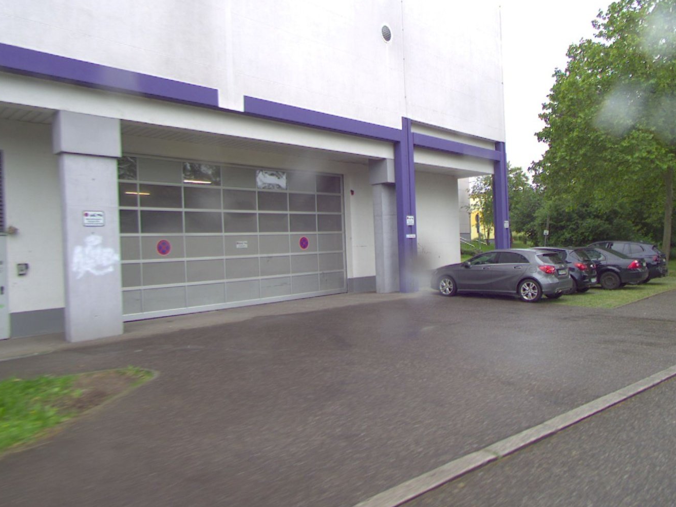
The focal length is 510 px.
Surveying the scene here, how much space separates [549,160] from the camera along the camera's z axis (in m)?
25.1

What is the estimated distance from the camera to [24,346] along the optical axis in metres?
9.93

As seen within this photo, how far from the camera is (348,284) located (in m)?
18.6

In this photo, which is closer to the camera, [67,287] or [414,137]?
[67,287]

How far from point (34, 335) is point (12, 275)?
133 centimetres

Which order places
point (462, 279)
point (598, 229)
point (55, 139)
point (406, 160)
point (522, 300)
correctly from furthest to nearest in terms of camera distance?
point (598, 229) > point (406, 160) > point (462, 279) > point (522, 300) > point (55, 139)

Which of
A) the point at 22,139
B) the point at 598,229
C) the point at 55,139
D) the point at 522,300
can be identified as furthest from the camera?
the point at 598,229

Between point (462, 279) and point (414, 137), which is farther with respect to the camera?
point (414, 137)

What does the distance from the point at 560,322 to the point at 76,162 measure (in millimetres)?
10169

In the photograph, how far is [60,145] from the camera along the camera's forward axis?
10023 millimetres

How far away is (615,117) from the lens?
2150 cm

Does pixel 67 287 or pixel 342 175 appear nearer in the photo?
pixel 67 287

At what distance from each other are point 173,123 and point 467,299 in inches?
353

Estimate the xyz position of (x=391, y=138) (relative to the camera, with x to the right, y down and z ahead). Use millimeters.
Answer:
(1771, -3634, 16624)

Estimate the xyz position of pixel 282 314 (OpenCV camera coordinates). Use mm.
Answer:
(-1367, 1454, 12812)

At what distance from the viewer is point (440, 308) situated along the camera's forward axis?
41.4 ft

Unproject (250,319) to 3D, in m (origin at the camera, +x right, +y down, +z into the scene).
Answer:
(-2.06, 1.48, 12.12)

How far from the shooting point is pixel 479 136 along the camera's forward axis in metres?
21.1

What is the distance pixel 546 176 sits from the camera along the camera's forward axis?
24.8 meters

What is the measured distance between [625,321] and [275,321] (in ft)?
23.7

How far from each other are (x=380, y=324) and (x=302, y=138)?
6.14 m

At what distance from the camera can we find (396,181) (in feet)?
56.4

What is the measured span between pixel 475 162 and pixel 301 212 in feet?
26.8
